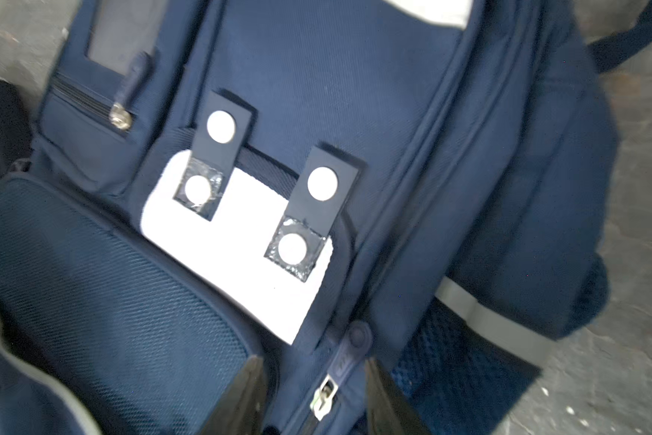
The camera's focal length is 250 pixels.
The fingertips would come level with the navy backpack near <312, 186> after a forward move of 2 inches.
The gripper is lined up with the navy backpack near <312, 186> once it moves 0 inches to the left and 2 inches up.
